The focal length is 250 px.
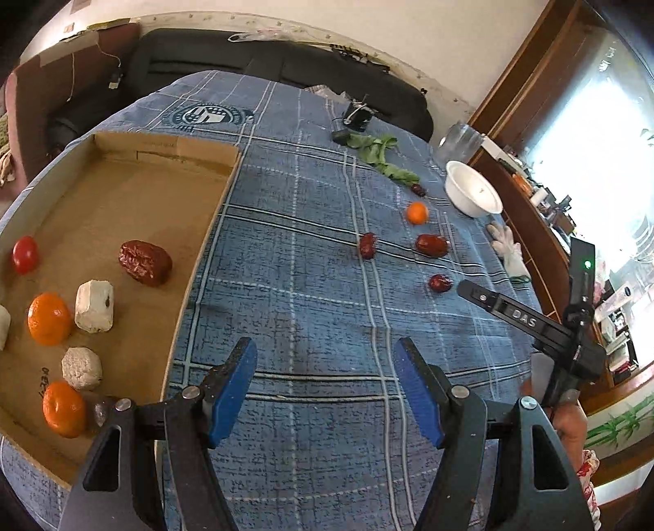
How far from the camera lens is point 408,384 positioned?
9.2cm

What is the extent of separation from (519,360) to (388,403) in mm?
239

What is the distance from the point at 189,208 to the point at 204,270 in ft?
0.222

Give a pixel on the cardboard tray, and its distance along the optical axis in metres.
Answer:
[204,245], 0.147 metres

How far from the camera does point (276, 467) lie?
11.8 cm

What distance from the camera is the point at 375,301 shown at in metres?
0.224

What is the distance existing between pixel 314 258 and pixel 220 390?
0.164m

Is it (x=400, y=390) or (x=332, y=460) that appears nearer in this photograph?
(x=332, y=460)

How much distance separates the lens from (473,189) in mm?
468

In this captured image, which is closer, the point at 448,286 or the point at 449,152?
the point at 448,286

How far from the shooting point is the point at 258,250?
0.207 metres

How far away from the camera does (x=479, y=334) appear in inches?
10.14

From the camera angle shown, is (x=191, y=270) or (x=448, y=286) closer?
(x=191, y=270)

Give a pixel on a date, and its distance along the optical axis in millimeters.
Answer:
(144, 261), 134 millimeters

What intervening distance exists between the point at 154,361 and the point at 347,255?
7.53 inches

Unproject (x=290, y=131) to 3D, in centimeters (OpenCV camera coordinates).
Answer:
(-5.6, -22.9, 35.2)

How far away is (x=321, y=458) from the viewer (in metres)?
0.130

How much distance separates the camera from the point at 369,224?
28.6cm

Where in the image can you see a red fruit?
[25,254]

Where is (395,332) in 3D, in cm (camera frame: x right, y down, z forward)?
(6.1, 5.1, 21.1)
